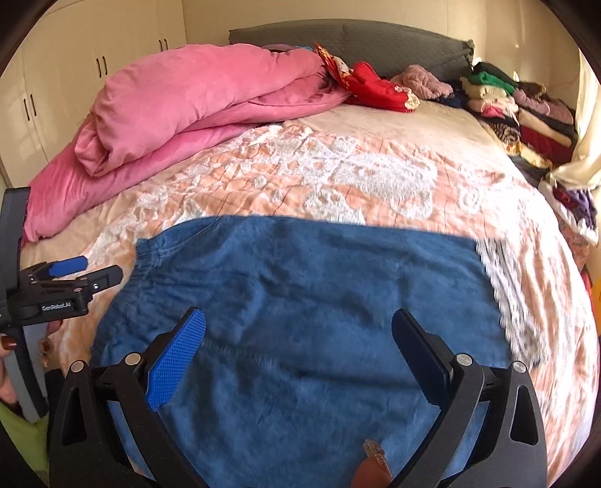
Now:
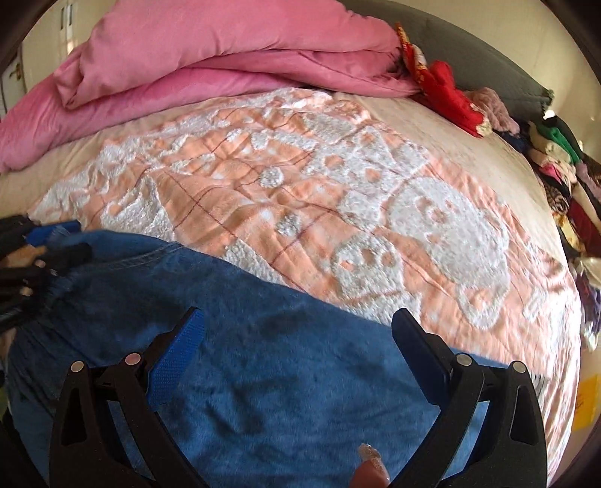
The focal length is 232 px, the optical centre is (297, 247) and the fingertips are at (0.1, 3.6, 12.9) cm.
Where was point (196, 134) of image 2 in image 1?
[205, 173]
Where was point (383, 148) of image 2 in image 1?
[322, 147]
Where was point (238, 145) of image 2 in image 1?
[234, 172]
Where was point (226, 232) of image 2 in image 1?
[245, 210]
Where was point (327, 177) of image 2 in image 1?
[291, 173]
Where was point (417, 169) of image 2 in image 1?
[350, 152]
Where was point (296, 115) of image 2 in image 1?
[262, 146]
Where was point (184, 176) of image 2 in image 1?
[211, 192]
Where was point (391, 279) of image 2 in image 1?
[340, 206]
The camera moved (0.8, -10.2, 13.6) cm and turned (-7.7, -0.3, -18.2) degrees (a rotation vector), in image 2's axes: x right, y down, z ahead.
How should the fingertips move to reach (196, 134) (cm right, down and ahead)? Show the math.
Match in image 1: (205, 173)
Lens distortion: too large to triangulate
Estimated depth ≈ 23.2 cm
Right of the camera ≈ -12.1 cm
Down from the camera ≈ -13.3 cm
Offset = (right, down, depth) - fingertips = (-12.1, -13.3, 23.2) - (0.1, 3.6, 12.9) = (-12.2, -16.9, 10.3) cm
If I closed now, would that point be between the fingertips? no
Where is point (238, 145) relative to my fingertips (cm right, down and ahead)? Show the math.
Match in image 1: (234, 172)
Lens distortion: small
Without the rotation = (234, 172) rotated by (7.7, 0.3, 18.2) degrees = (265, 119)
Shift in x = 265 - 238 = 27 px
Pixels from centre = 265 - 297 = -32 px
Depth = (focal length * move right - pixels from centre * move ahead) / shift = (232 * 0.8 - (-32) * 13.6) / 27 = (185.6 - (-435.2)) / 27 = 620.8 / 27 = 23.0 cm
Right of the camera ≈ -6.5 cm
Down from the camera ≈ -11.1 cm
Offset = (right, down, depth) - fingertips = (-6.5, -11.1, 23.0) - (0.1, 3.6, 12.9) = (-6.6, -14.7, 10.1) cm
If I closed now, would that point be between the fingertips? no
